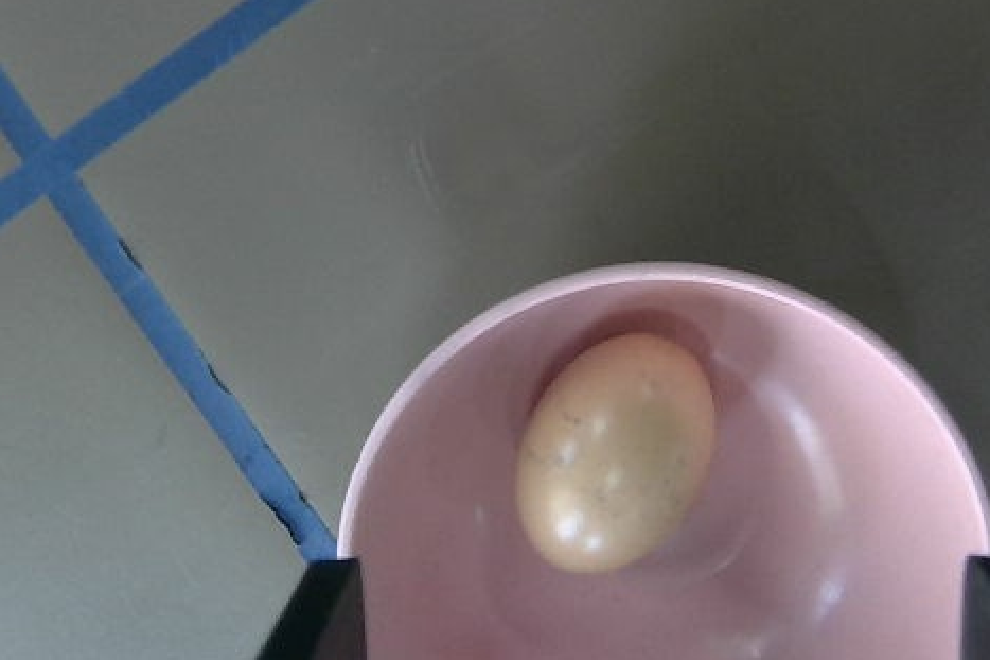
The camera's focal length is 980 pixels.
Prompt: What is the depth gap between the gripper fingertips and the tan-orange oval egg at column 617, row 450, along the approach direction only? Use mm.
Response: 59 millimetres

